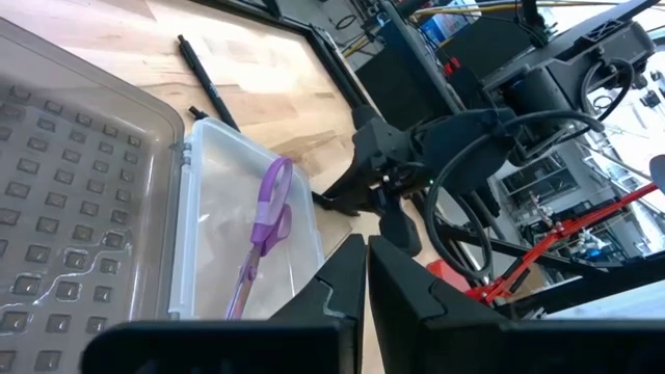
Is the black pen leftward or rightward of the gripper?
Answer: left
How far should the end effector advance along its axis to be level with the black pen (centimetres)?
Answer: 28.5
